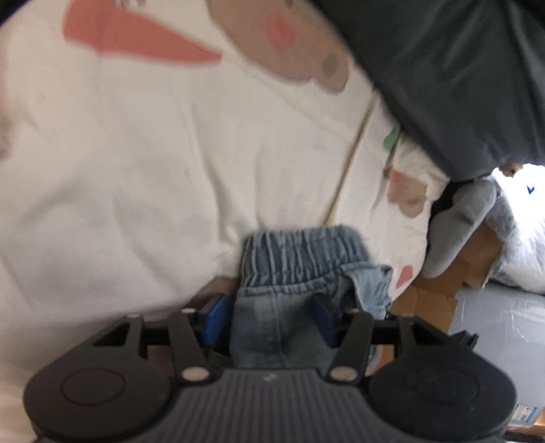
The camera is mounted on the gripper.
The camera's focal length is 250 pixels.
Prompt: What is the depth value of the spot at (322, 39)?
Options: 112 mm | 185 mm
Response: 185 mm

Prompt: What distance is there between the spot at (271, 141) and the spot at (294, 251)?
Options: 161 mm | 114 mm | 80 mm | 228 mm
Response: 80 mm

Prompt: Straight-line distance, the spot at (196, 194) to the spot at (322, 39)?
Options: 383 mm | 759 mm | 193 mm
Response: 193 mm

